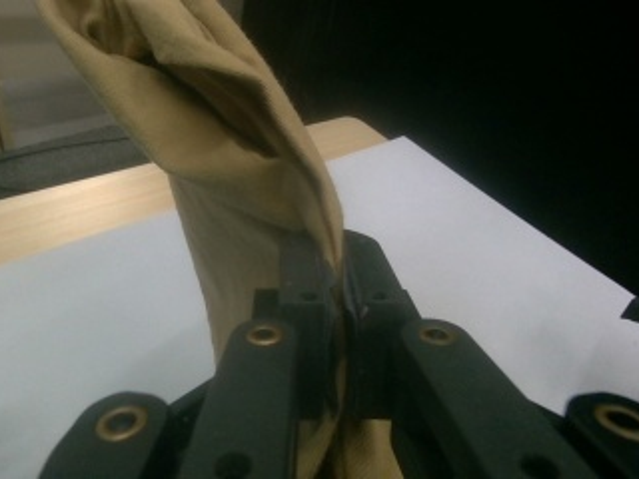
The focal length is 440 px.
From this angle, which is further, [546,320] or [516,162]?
[516,162]

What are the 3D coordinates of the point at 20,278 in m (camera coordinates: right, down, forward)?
(-0.233, 0.031, 0.319)

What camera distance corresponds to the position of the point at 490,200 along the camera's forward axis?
61.6 centimetres

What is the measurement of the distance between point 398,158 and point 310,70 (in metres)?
0.92

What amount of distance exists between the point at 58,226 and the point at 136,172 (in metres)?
0.11

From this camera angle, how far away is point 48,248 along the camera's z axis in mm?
369

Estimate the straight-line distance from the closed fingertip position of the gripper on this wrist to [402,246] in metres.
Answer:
0.39

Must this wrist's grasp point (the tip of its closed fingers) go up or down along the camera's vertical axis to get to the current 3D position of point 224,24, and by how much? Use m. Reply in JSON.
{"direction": "up", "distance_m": 0.056}

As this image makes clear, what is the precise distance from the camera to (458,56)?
1.06m

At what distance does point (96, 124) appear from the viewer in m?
1.54

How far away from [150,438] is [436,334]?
4.6 centimetres

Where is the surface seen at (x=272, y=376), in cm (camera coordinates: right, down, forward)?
(-0.7, 1.9, 6.1)

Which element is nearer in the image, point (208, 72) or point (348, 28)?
point (208, 72)

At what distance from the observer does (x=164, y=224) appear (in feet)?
1.33

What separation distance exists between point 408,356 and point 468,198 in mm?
572

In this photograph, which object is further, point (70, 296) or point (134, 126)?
point (70, 296)

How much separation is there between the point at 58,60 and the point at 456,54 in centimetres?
115.3

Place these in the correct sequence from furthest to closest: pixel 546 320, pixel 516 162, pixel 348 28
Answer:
1. pixel 348 28
2. pixel 516 162
3. pixel 546 320

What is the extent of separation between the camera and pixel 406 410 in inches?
2.85

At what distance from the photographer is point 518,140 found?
3.219 ft

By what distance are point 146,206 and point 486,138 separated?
85.1 cm

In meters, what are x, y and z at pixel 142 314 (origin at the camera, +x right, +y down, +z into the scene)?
(-0.139, 0.059, 0.331)

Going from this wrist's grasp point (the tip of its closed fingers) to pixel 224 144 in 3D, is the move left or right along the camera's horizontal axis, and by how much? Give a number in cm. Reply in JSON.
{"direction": "left", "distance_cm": 2.2}

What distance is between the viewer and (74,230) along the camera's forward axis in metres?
0.39

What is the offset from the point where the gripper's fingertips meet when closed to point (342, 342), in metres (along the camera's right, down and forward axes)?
(0.004, 0.013, -0.026)

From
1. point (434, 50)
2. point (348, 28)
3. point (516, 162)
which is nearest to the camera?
point (516, 162)

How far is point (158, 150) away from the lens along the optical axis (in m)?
0.10
